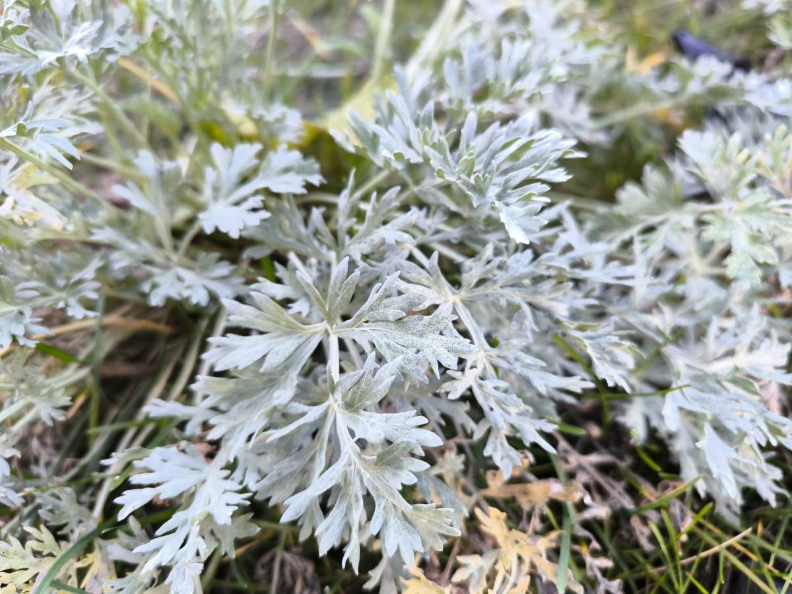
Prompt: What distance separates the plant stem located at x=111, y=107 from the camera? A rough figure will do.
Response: Roughly 11in from the viewpoint.

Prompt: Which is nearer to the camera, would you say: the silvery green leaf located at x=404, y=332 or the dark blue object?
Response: The silvery green leaf is closer.

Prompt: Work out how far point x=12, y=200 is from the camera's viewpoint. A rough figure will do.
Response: Point x=12, y=200 sits about 10in away.

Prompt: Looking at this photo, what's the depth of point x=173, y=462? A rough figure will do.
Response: Roughly 10in.

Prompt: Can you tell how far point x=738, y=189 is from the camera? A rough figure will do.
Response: Looks like 11in.

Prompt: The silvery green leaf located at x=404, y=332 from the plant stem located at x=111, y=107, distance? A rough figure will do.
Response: I get 6in.

